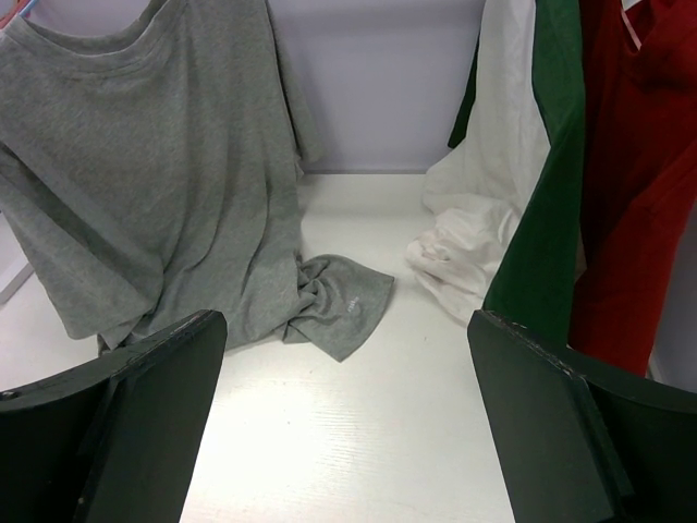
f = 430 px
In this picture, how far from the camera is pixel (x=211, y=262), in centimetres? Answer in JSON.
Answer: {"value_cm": 67.5}
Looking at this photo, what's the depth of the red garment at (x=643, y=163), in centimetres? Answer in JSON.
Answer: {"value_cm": 35.3}
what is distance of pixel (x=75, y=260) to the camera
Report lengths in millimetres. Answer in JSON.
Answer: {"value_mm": 495}
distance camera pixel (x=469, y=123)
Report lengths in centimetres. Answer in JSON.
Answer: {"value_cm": 70.6}
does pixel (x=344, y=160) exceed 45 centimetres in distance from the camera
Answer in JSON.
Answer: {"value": true}
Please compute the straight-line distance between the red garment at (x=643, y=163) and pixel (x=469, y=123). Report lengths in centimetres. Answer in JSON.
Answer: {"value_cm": 38.3}
